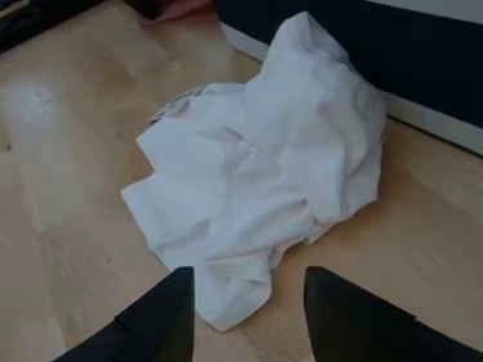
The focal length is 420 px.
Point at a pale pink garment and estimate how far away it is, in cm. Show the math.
Location: (270, 159)
Endpoints: (155, 255), (362, 78)
Size in pixels = √((362 − 155)² + (255 − 78)²) = 272 px
Actual size ≈ 14.6 cm
Distance from the camera = focal length × actual size / size in pixels = 420 × 14.6 / 272 = 22.5 cm
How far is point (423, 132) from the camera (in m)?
0.254
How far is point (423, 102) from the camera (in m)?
0.227
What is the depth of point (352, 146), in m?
0.210
